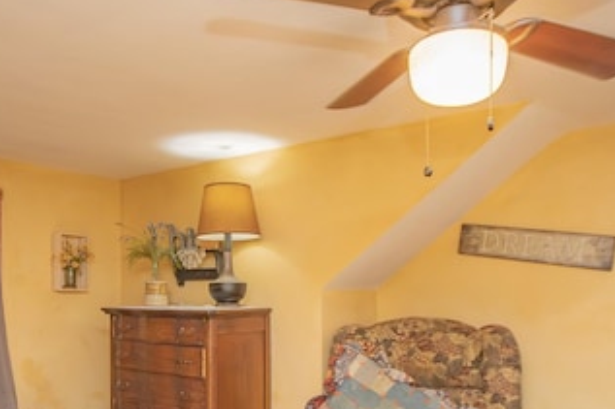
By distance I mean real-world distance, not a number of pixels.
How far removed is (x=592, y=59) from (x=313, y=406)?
6.59 feet

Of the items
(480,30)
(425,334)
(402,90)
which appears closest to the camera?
(480,30)

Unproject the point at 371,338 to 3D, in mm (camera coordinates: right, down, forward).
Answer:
(365, 779, 3106)

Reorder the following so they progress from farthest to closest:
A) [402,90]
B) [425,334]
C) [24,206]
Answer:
[24,206] > [425,334] > [402,90]

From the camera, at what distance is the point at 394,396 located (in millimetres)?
2748

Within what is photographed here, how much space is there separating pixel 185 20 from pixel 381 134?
1.51 m

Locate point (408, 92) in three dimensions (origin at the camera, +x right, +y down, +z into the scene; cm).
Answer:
(43, -47, 250)

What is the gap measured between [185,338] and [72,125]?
50.5 inches

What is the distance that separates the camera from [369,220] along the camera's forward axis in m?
3.03

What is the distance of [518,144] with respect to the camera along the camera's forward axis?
2916 mm

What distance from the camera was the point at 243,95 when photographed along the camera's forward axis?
2.52 meters

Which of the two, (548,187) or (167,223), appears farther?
(167,223)

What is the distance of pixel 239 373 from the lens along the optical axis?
307 cm

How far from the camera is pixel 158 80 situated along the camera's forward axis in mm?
2307

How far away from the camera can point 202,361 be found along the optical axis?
290cm

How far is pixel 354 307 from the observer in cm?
341

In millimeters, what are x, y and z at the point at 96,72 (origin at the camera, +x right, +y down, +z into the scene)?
(-837, -507, 2217)

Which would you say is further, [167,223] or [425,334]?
[167,223]

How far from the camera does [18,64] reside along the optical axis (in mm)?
2132

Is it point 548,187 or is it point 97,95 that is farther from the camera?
point 548,187

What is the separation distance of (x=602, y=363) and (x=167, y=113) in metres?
2.55

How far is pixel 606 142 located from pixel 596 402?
4.44ft

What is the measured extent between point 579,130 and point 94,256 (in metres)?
3.29
